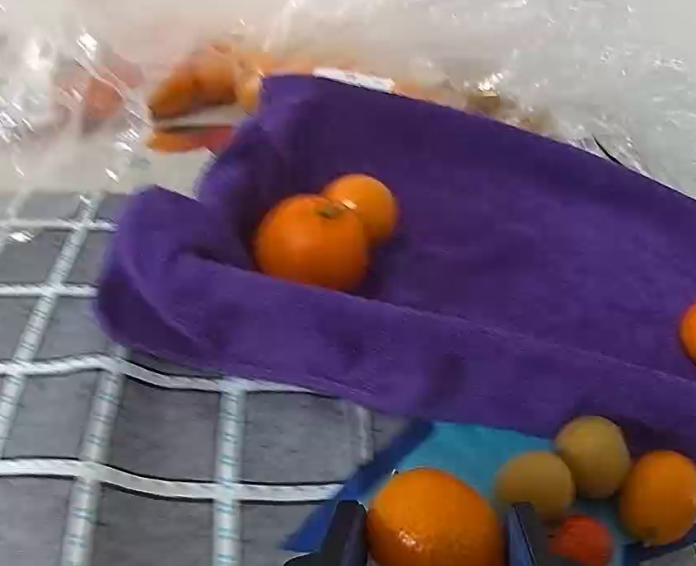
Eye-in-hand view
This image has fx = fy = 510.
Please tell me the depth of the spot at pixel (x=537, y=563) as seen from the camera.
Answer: 7.6 cm
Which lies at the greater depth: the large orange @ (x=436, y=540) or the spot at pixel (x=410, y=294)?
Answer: the spot at pixel (x=410, y=294)
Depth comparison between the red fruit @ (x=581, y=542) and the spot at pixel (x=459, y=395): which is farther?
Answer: the spot at pixel (x=459, y=395)
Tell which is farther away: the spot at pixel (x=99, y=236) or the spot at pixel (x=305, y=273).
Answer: the spot at pixel (x=99, y=236)
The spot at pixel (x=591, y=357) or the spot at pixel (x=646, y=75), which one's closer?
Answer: the spot at pixel (x=591, y=357)
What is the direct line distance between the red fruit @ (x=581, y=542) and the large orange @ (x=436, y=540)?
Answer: 5.5 cm
